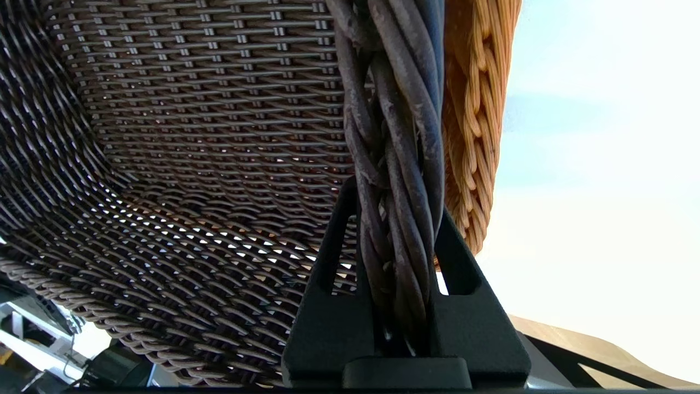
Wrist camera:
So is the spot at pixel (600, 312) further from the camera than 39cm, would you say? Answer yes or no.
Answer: No.
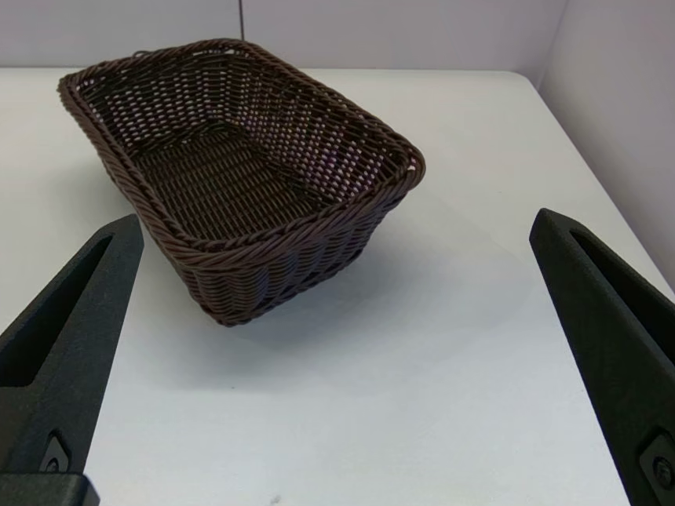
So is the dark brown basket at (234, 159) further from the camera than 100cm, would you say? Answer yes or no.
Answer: No.
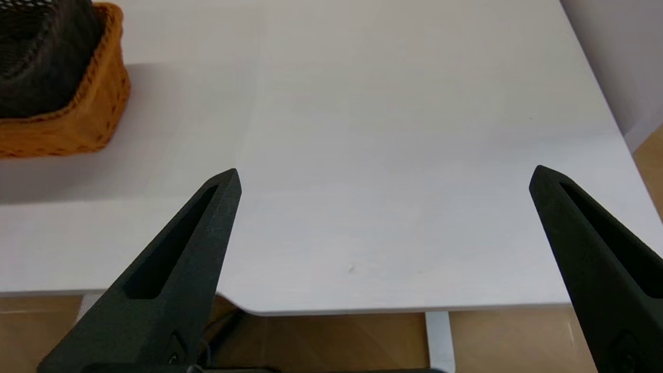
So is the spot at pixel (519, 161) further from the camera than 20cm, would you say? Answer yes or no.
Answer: Yes.
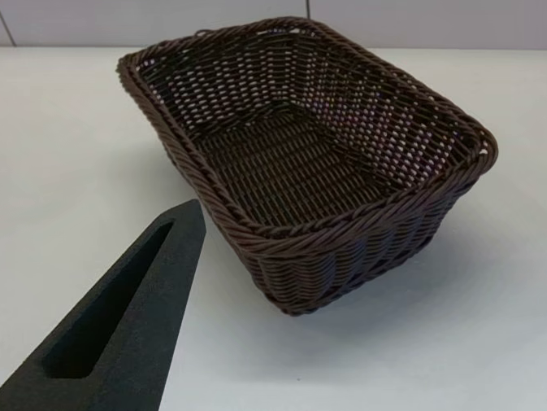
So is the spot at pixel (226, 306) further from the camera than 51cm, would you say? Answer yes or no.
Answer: No.
